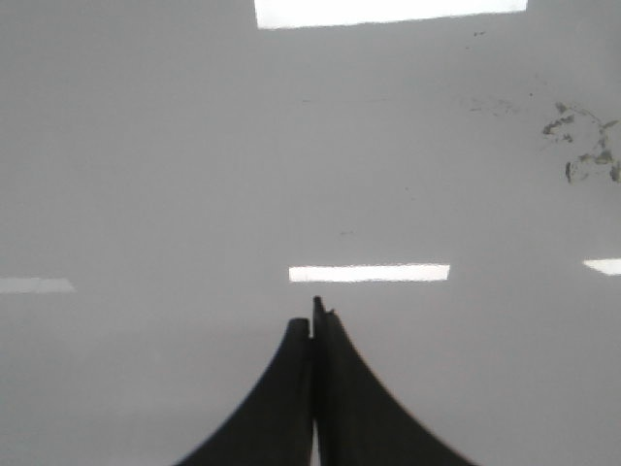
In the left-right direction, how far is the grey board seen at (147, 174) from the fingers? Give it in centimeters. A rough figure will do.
12 centimeters left
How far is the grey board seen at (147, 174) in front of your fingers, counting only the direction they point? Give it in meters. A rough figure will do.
about 0.24 meters
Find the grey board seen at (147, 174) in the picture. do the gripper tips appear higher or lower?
lower
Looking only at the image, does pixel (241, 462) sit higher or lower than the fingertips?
lower
